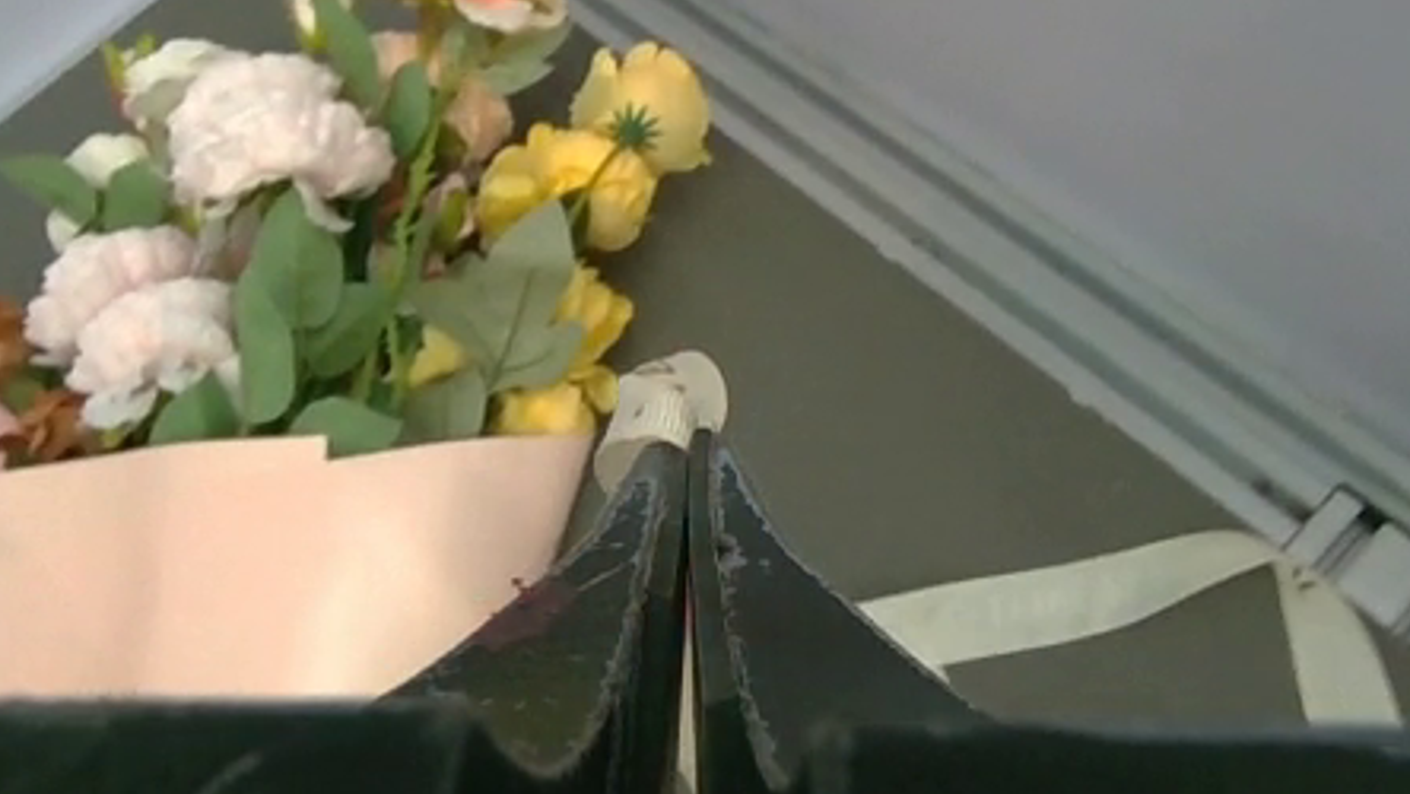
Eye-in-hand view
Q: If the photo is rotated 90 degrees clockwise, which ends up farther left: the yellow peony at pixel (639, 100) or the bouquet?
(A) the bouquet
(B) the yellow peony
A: A
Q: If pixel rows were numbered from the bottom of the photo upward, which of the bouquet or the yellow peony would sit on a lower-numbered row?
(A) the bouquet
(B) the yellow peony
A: A
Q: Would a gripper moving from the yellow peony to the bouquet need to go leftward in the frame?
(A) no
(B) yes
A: B
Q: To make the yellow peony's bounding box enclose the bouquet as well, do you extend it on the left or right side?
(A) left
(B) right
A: A
